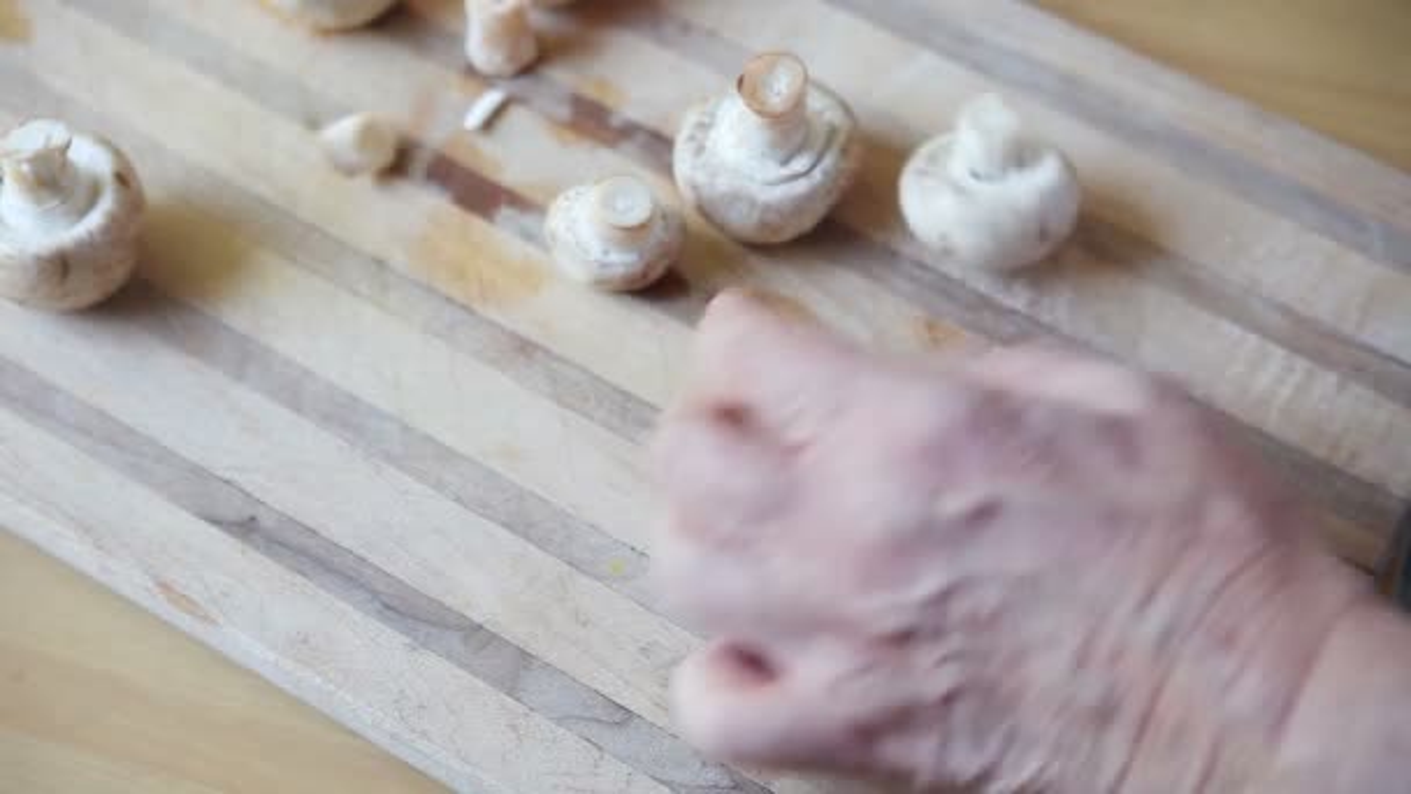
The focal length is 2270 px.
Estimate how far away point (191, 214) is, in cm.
50.3
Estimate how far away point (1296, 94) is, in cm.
52.3
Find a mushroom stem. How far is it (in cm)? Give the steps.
Position in the image: (773, 105)
Opposite edges: (771, 54), (780, 161)
Span in the image = sqrt((780 - 771)^2 + (161 - 54)^2) = 107 px
True span ≈ 2.2 cm
Depth = focal length * true span / span in the image = 2270 * 2.2 / 107 = 46.7 cm
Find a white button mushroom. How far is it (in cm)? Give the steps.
Position in the image: (766, 154)
Opposite edges: (702, 212), (831, 94)
Span in the image = sqrt((831 - 702)^2 + (212 - 94)^2) = 175 px
True span ≈ 3.7 cm
Depth = focal length * true span / span in the image = 2270 * 3.7 / 175 = 48.0 cm
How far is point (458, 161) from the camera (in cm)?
50.5
